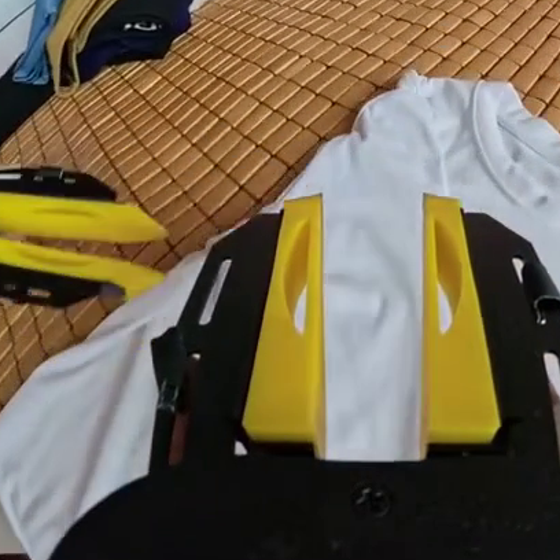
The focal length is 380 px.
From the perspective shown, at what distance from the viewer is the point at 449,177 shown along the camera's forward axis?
27.6 centimetres

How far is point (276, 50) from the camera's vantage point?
43.0 cm

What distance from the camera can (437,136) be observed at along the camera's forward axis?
0.294 m

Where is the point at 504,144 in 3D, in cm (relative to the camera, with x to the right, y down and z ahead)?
(18.7, -11.0, 26.9)

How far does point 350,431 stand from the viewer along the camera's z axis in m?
0.236

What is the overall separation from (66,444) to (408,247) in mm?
325

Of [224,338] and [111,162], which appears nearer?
[224,338]

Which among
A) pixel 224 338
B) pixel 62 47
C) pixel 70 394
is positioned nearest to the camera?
pixel 224 338

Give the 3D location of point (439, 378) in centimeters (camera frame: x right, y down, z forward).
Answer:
(2.8, 1.9, 6.6)

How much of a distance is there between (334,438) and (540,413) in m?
0.197

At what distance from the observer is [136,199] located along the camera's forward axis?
15.41 inches

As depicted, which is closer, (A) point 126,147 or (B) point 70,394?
(B) point 70,394

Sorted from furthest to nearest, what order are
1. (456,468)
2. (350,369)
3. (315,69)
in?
(315,69), (350,369), (456,468)

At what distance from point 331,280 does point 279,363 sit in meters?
0.208

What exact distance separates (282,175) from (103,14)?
409 mm

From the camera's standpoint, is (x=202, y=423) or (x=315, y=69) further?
(x=315, y=69)

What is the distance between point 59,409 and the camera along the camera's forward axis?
0.314m

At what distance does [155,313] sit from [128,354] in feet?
0.136

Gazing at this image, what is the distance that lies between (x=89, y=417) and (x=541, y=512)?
13.23 inches

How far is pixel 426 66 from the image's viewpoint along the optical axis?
0.336 m

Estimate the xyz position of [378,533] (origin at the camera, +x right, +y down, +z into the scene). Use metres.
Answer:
(0.011, 0.035, 0.047)

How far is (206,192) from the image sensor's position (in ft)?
1.192

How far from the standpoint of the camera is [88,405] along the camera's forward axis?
0.308 meters
